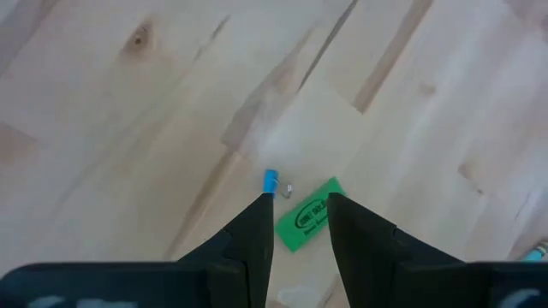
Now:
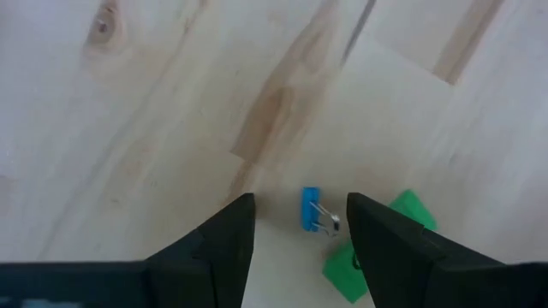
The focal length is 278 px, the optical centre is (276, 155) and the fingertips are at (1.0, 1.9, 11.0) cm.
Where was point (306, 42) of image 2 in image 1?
[278, 73]
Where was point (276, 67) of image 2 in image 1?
[257, 87]
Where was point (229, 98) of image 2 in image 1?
[223, 104]
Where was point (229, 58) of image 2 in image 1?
[227, 77]
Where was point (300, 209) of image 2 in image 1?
[263, 182]
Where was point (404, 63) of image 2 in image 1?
[336, 96]
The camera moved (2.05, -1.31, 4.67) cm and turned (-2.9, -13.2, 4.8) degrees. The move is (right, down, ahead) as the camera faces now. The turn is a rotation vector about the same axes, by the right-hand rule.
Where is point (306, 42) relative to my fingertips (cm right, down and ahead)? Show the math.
Same point in image 1: (278, 73)
Lens distortion: small
With the camera's turn undone = (278, 73) rotated by (2.9, 13.2, -4.8) degrees = (336, 52)
Disparity in x = 336 - 306 = 30 px
Pixels from centre = 336 - 276 = 60 px
Depth = (focal length × move right - pixels from centre × move ahead) / disparity = (278 × 2.05 - 60 × 4.67) / 30 = (569.9 - 280.2) / 30 = 289.7 / 30 = 9.7 cm
Right of the camera = (x - centre x) × depth / focal length = (306 - 276) × 9.7 / 278 = 1.0 cm
Down from the camera = (y - centre y) × depth / focal length = (42 - 155) × 9.7 / 278 = -3.9 cm
From the fingertips = (right, down, depth) - fingertips = (1.0, -3.9, 9.7) - (1.0, 1.9, 11.0) = (0.0, -5.8, -1.3) cm
Between the fingers? no
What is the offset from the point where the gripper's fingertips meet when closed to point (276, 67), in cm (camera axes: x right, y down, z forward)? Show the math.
Same point in image 1: (257, 87)
Lens distortion: small
With the camera's turn undone = (257, 87) rotated by (2.9, 13.2, -4.8) degrees = (315, 70)
Disparity in x = 315 - 276 = 39 px
Pixels from centre = 315 - 276 = 39 px
Depth = (focal length × move right - pixels from centre × move ahead) / disparity = (278 × 2.05 - 39 × 4.67) / 39 = (569.9 - 182.13) / 39 = 387.77 / 39 = 9.9 cm
Right of the camera = (x - centre x) × depth / focal length = (276 - 276) × 9.9 / 278 = 0.0 cm
Down from the camera = (y - centre y) × depth / focal length = (67 - 155) × 9.9 / 278 = -3.1 cm
From the fingertips = (right, down, depth) - fingertips = (0.0, -3.1, 9.9) - (1.0, 1.9, 11.0) = (-1.0, -5.0, -1.1) cm
Between the fingers? no
